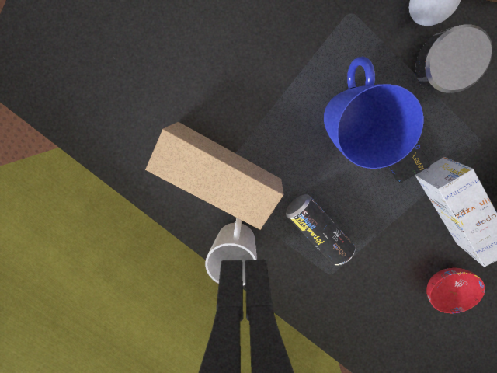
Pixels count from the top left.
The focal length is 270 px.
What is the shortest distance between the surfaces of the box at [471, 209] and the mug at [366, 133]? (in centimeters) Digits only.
10.9
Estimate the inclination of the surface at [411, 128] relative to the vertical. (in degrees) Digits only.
1
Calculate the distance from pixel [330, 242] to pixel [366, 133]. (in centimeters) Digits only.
18.6
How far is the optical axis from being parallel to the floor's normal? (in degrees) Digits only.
21
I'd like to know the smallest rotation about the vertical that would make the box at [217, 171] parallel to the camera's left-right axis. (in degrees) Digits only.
29
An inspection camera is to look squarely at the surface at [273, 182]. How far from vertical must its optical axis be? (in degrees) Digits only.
90
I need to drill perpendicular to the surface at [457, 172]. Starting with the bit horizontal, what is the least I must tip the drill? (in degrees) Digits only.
1
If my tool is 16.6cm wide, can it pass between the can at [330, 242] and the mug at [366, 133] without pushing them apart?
No.
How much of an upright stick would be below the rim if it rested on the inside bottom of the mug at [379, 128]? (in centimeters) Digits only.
12.2
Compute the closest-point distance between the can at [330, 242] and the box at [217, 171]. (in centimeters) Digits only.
3.3
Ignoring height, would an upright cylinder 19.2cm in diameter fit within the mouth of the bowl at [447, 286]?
No.
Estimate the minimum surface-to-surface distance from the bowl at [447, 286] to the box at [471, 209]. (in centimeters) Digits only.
3.6
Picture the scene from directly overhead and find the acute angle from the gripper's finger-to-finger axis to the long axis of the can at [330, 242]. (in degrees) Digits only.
47
